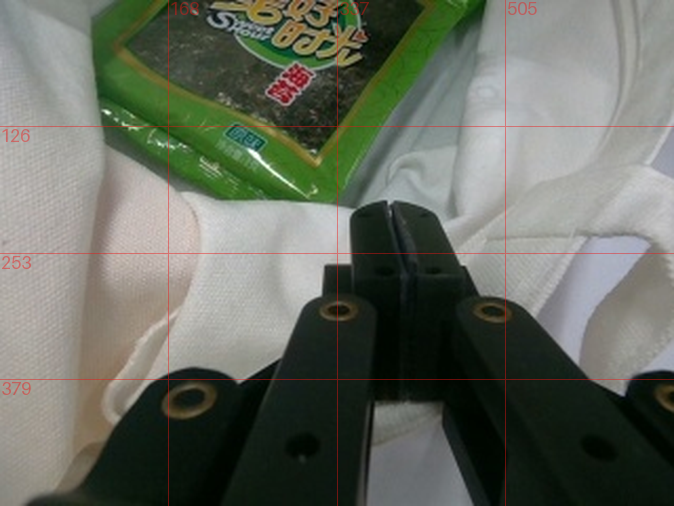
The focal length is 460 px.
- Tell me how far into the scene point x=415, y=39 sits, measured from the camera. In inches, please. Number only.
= 7
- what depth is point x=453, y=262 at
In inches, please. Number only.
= 3
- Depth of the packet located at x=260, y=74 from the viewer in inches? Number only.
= 6
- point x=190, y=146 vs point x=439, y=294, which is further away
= point x=190, y=146
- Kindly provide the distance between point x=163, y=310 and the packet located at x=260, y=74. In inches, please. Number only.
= 4
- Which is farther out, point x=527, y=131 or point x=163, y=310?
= point x=527, y=131
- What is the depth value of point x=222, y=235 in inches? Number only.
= 5
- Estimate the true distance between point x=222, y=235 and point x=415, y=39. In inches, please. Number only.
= 5
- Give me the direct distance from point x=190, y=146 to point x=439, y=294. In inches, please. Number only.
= 4
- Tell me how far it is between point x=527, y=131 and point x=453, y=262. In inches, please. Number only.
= 3
